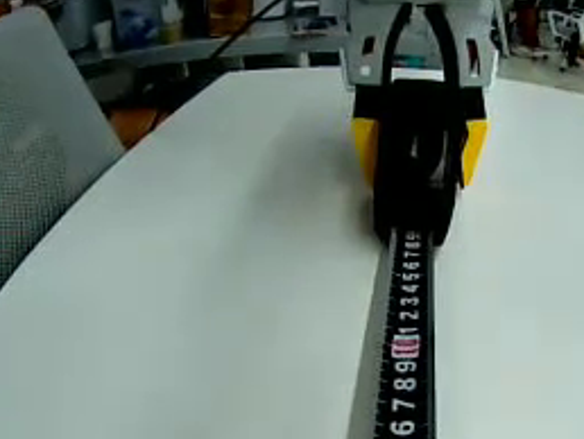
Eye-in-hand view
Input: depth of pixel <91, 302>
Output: 10.5 inches
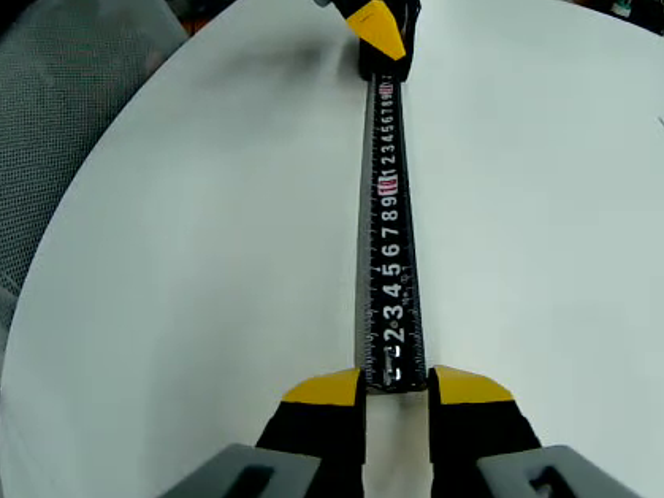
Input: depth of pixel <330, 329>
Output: 5.9 inches
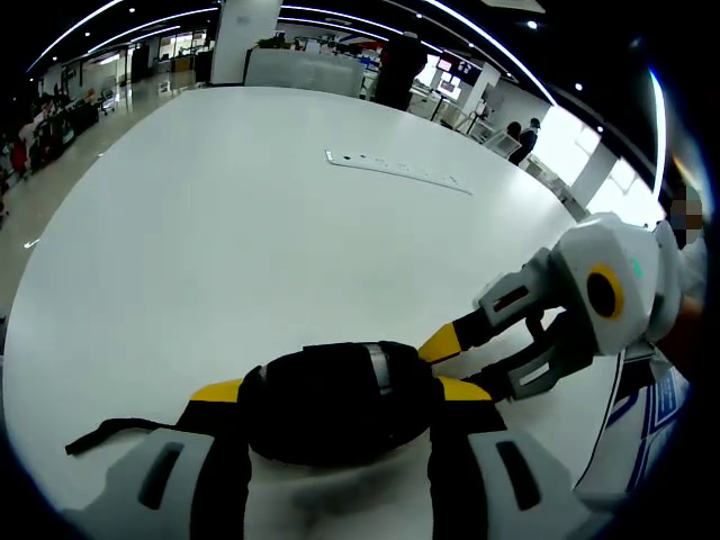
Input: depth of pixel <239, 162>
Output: 10.6 inches
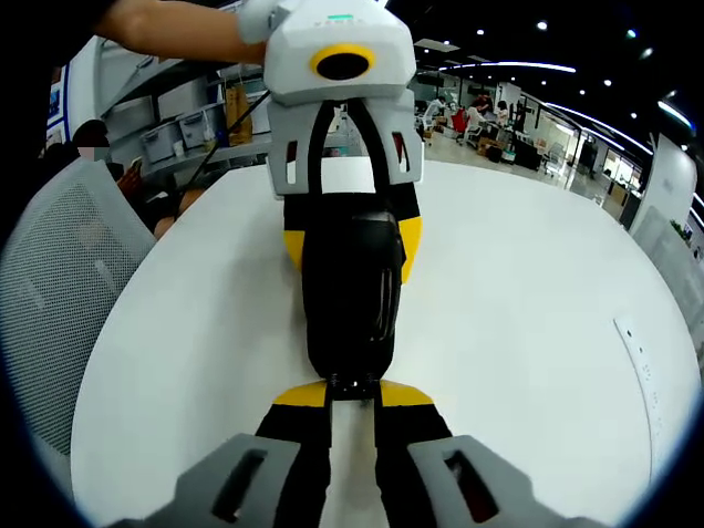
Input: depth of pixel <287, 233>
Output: 5.7 inches
